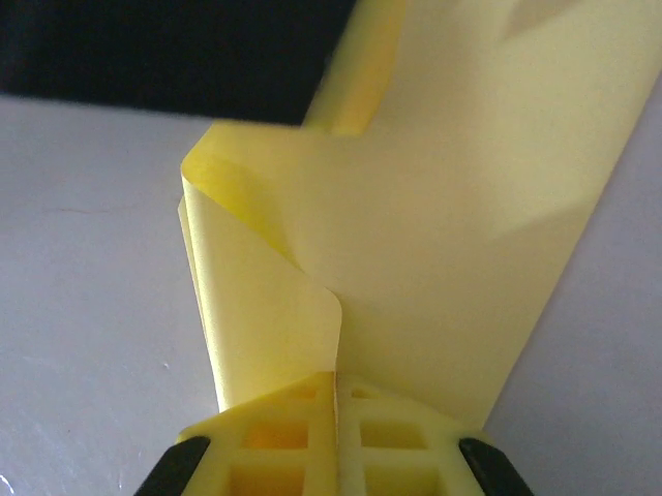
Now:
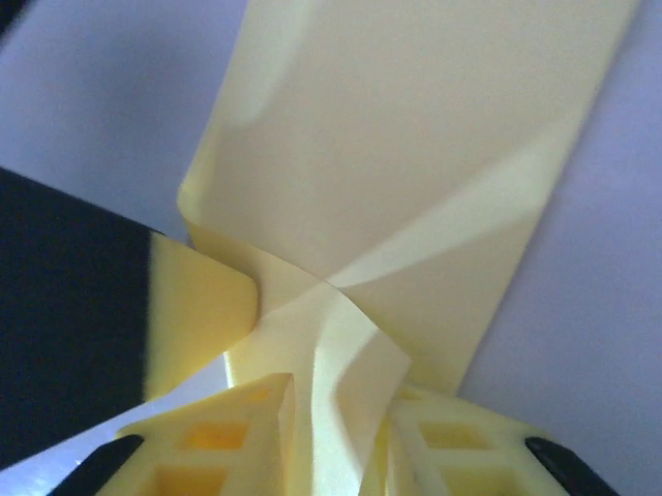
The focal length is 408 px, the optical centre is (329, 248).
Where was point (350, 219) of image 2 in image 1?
[372, 209]
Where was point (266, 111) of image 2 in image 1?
hidden
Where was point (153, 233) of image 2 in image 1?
moved
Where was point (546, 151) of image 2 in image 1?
[586, 154]
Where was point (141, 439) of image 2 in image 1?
on the gripper
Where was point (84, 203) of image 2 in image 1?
moved
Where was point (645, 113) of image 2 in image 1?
out of view
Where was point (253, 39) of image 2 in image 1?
hidden
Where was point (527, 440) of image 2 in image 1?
on the gripper
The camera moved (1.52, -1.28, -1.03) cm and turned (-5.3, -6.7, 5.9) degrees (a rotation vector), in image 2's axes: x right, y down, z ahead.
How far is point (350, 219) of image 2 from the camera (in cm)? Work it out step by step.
Same point in image 1: (372, 209)
Lens distortion: small
Without the rotation = (372, 209) rotated by (5.3, 6.7, -5.9) degrees = (416, 162)
Disparity in x = 416 - 350 = 66 px
Pixels from centre = 416 - 329 = 87 px
Depth = (focal length * move right - pixels from centre * move ahead) / disparity = (408 * 1.52 - 87 * (-1.03)) / 66 = (620.16 - (-89.61)) / 66 = 709.77 / 66 = 10.8 cm
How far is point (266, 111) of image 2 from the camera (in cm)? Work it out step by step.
Same point in image 1: hidden, so can't triangulate
Depth: about 12.0 cm
